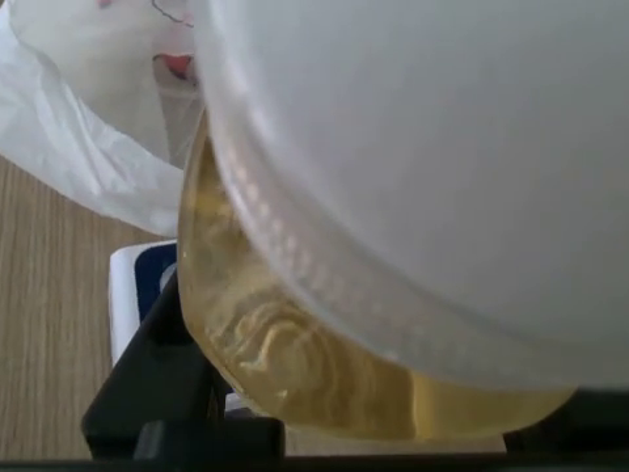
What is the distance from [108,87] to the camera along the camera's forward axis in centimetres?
31.1

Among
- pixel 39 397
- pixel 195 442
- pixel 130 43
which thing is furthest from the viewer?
pixel 130 43

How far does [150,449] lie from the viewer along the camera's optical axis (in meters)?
0.06

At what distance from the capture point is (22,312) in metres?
0.24

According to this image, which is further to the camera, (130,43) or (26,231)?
(130,43)

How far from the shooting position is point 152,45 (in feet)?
1.11

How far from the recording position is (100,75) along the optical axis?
303 mm

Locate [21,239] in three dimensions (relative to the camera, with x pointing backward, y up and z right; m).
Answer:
(-0.259, -0.002, -0.180)

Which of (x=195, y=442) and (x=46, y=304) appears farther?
(x=46, y=304)

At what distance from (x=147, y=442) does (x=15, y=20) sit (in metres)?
0.27

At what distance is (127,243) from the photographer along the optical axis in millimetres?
279

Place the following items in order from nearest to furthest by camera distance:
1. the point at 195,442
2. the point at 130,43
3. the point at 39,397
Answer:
the point at 195,442 < the point at 39,397 < the point at 130,43

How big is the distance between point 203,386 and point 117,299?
166 millimetres

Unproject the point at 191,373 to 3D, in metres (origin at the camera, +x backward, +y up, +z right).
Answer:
(-0.076, -0.025, -0.022)

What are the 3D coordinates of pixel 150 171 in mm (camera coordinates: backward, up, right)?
(-234, 36, -90)

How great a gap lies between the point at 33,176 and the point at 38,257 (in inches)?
2.44

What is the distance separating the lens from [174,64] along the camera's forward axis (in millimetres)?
359

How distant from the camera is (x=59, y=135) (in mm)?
241

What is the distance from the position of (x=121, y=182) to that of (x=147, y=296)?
0.07m

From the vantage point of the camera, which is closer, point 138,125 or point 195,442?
point 195,442

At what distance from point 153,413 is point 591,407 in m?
0.07

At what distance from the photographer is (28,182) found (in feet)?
0.92
